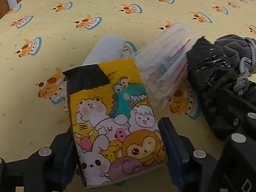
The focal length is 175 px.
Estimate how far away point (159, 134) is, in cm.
9.2
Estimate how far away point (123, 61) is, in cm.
11.1
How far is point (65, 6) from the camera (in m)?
0.275
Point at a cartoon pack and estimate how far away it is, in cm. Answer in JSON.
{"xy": [116, 120], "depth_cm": 9.3}
